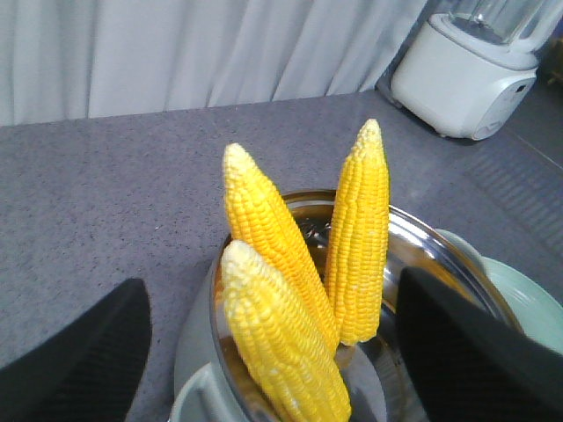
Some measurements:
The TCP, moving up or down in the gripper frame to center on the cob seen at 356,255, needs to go 102mm down.
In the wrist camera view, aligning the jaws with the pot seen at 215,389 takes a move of 30mm left and 122mm down.
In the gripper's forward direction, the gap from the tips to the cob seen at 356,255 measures 201mm.
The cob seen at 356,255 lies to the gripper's right.
